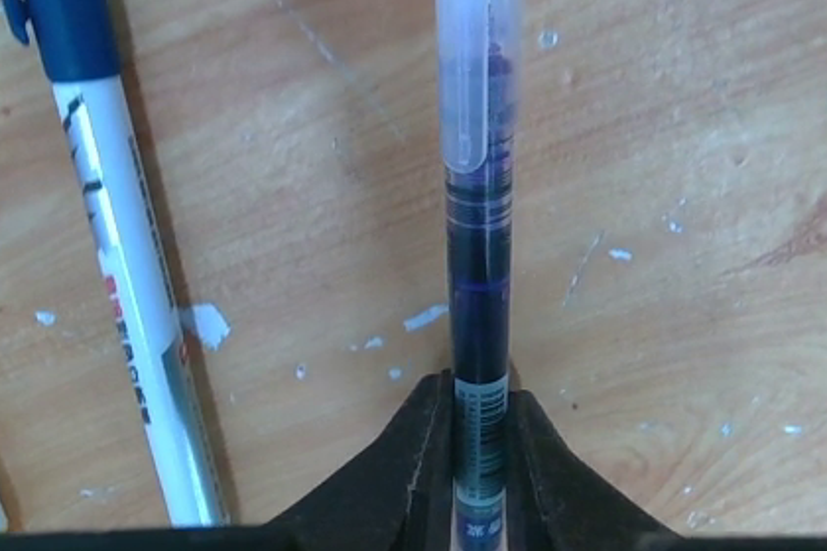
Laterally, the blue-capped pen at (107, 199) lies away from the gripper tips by 6.0 centimeters left.
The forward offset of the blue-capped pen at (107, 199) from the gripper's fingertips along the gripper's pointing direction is 0.9 centimeters.
